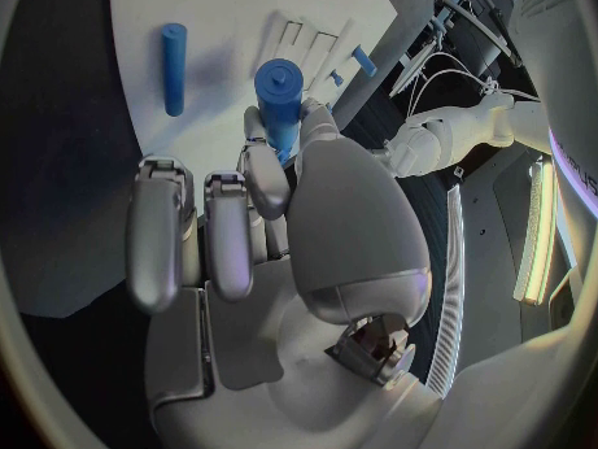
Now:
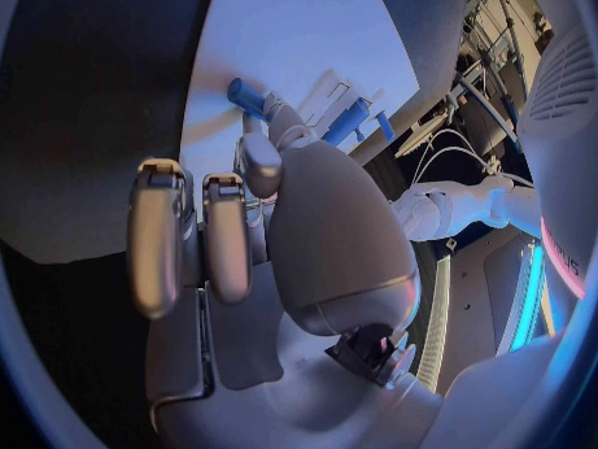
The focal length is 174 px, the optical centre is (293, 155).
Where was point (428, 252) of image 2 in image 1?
[436, 182]
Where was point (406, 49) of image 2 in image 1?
out of view
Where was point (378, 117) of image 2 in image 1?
[354, 54]
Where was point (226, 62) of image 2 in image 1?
[150, 48]
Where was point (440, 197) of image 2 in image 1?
[437, 125]
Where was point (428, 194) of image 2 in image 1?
[425, 124]
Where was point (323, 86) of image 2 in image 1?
[273, 32]
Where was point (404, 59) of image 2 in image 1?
out of view
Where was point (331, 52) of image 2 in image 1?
out of view
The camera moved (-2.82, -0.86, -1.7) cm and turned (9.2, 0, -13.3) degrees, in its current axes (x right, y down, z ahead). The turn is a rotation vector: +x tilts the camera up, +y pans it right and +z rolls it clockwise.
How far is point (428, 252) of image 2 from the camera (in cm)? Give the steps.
Match in image 1: (436, 182)
Lens distortion: too large to triangulate
Depth ≈ 199.3 cm
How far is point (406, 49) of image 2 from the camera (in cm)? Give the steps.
Match in image 1: out of view, so can't triangulate
Depth ≈ 17.7 cm
